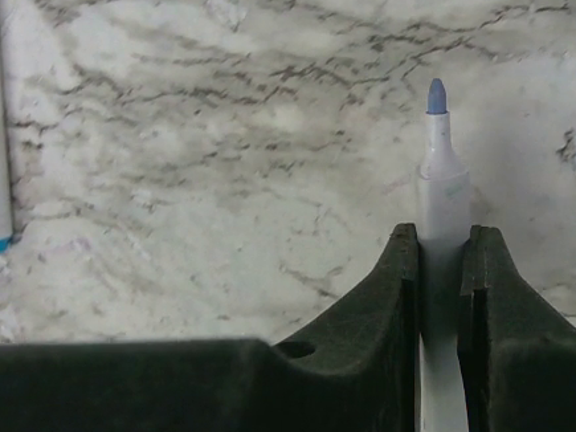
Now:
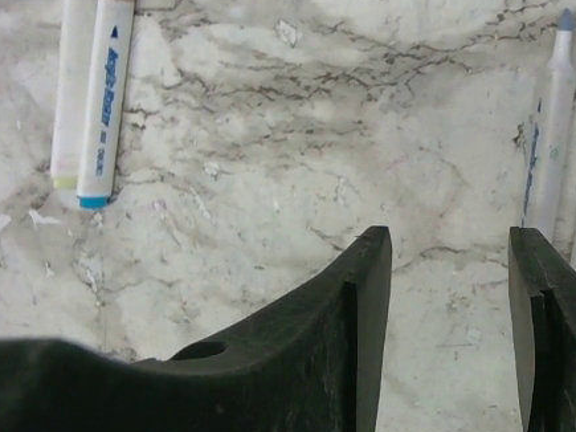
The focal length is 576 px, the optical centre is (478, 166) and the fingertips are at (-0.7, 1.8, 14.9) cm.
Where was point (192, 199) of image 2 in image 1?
[123, 236]
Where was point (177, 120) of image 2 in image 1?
[85, 135]
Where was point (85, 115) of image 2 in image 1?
out of view
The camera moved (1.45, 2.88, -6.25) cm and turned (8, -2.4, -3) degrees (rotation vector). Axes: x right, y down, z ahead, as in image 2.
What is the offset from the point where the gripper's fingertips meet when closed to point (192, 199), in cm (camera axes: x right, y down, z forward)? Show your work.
Match in image 1: (123, 236)
Lens distortion: small
Without the rotation = (123, 236) rotated by (-8, 2.4, 3) degrees = (142, 298)
Disparity in y = 298 - 199 = 99 px
Pixels from centre = 298 - 166 = 132 px
Depth = (focal length * move down - pixels from centre * move ahead) / disparity = (576 * 2.88 - 132 * (-6.25)) / 99 = (1658.88 - (-825)) / 99 = 2483.88 / 99 = 25.1 cm
Right of the camera = (x - centre x) * depth / focal length = (192 - 478) * 25.1 / 576 = -12.5 cm
Down from the camera = (y - centre y) * depth / focal length = (199 - 166) * 25.1 / 576 = 1.4 cm
From the fingertips = (right, down, depth) - fingertips = (-12.5, 1.4, 25.1) - (-0.7, 1.8, 14.9) = (-11.8, -0.4, 10.2) cm
Would the fingertips close on that exact spot? no
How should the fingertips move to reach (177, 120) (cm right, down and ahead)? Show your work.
Match in image 1: (85, 135)
Lens distortion: small
Without the rotation = (85, 135) rotated by (-8, 2.4, 3) degrees = (119, 196)
Disparity in y = 196 - 120 = 76 px
Pixels from centre = 196 - 166 = 30 px
Depth = (focal length * move down - pixels from centre * move ahead) / disparity = (576 * 2.88 - 30 * (-6.25)) / 76 = (1658.88 - (-187.5)) / 76 = 1846.38 / 76 = 24.3 cm
Right of the camera = (x - centre x) * depth / focal length = (177 - 478) * 24.3 / 576 = -12.7 cm
Down from the camera = (y - centre y) * depth / focal length = (120 - 166) * 24.3 / 576 = -1.9 cm
From the fingertips = (right, down, depth) - fingertips = (-12.7, -1.9, 24.3) - (-0.7, 1.8, 14.9) = (-12.0, -3.7, 9.4) cm
Would the fingertips close on that exact spot? no
